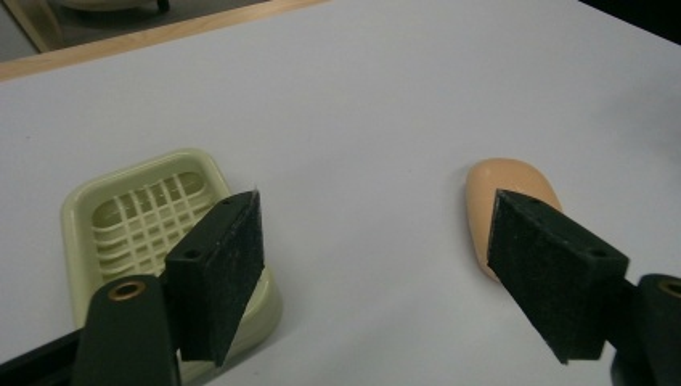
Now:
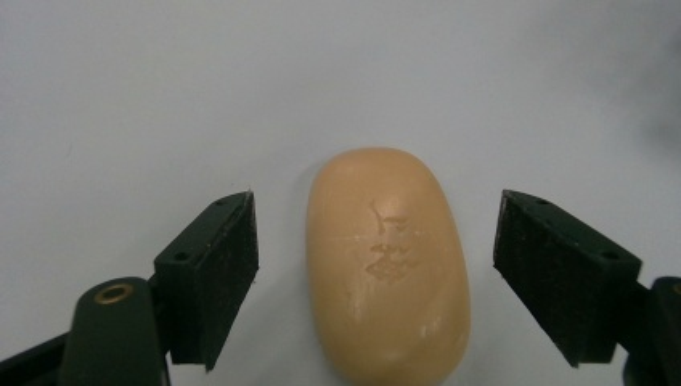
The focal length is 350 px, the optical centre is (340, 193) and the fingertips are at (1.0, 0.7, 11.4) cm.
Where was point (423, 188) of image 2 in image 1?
[537, 181]
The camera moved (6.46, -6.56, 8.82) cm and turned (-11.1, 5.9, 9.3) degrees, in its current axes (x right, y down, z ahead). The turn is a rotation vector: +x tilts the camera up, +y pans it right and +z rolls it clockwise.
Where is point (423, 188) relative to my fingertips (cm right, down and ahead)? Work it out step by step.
Same point in image 1: (537, 181)
Lens distortion: small
Corrected for the turn = (537, 181) rotated by (11.1, -5.9, -9.3) degrees = (488, 86)
Disparity in y = 86 - 188 = -102 px
Pixels from centre = 86 - 193 = -107 px
Depth = (focal length * move down - pixels from centre * move ahead) / disparity = (350 * (-6.56) - (-107) * 8.82) / (-102) = (-2296 - (-943.74)) / (-102) = -1352.26 / (-102) = 13.3 cm
Right of the camera = (x - centre x) * depth / focal length = (423 - 340) * 13.3 / 350 = 3.2 cm
Down from the camera = (y - centre y) * depth / focal length = (188 - 193) * 13.3 / 350 = -0.2 cm
From the fingertips = (right, down, depth) - fingertips = (3.2, -0.2, 13.3) - (1.0, 0.7, 11.4) = (2.2, -0.9, 1.9) cm
Between the fingers? no
